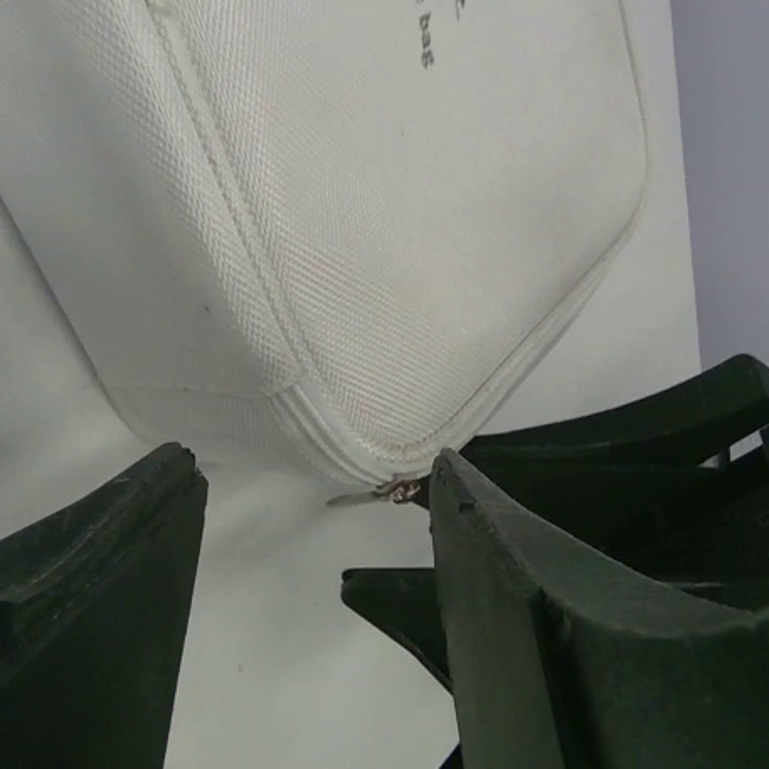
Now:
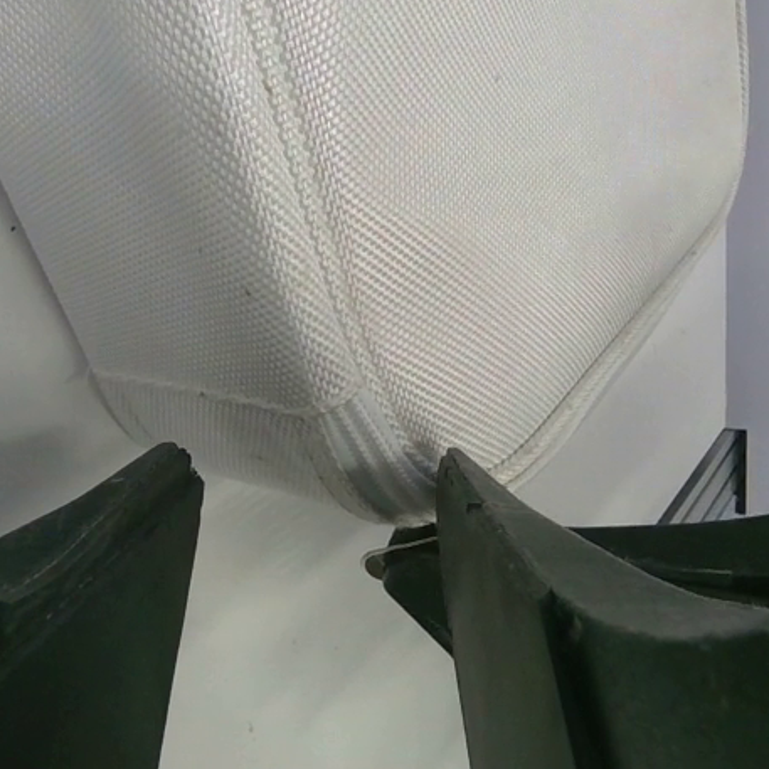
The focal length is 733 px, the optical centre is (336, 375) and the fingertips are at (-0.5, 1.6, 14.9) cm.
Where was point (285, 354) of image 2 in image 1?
[237, 354]
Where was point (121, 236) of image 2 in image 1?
[116, 265]
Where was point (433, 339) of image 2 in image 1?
[360, 338]
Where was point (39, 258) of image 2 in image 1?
[57, 296]
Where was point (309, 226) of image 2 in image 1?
[251, 258]
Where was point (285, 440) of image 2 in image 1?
[247, 420]
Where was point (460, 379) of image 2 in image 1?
[387, 368]
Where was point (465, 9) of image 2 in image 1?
[369, 84]
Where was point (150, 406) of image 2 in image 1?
[148, 404]
